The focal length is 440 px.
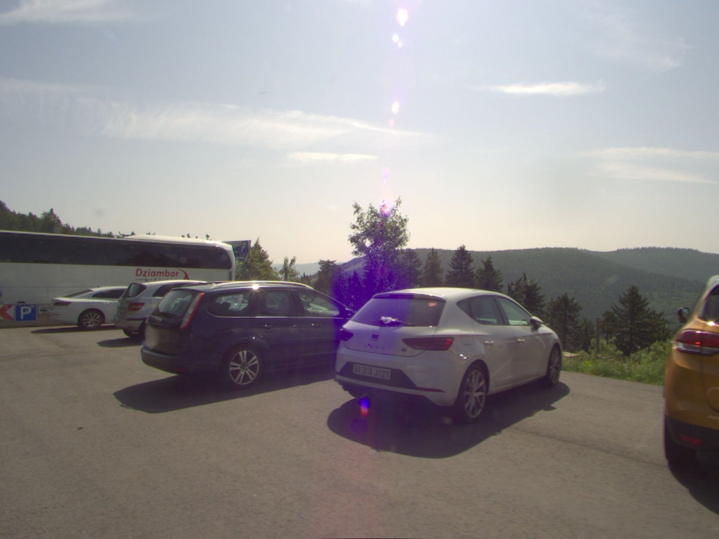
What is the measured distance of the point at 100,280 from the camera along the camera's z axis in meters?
18.5

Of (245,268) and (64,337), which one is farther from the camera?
(245,268)

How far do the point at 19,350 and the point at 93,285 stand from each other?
9.05 meters

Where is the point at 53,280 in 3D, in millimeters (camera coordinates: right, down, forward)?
(-11870, 440, 17494)

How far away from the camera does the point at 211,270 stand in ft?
70.8

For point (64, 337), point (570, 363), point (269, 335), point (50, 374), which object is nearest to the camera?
point (269, 335)

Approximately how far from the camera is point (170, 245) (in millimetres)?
20391

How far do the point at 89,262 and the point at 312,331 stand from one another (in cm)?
1504

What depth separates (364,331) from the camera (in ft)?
16.3

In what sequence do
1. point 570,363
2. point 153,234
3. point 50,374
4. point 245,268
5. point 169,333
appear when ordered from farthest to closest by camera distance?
point 245,268 > point 153,234 > point 570,363 > point 50,374 > point 169,333

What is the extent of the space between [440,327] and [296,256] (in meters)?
27.4

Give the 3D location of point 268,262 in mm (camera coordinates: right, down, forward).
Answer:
(-6644, -501, 32786)

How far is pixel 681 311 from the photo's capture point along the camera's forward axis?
5.34 metres

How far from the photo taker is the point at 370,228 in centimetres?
1623

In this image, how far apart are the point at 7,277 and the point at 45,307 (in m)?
1.66

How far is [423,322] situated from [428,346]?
29cm

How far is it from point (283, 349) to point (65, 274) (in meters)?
15.2

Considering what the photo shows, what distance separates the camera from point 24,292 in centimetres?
1687

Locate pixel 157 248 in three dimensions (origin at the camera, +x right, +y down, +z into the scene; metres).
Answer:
(-9.02, -0.91, 20.02)

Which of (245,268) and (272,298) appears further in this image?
(245,268)

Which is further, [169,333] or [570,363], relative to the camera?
[570,363]

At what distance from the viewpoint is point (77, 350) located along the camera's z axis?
32.7 ft

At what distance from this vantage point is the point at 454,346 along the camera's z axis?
179 inches
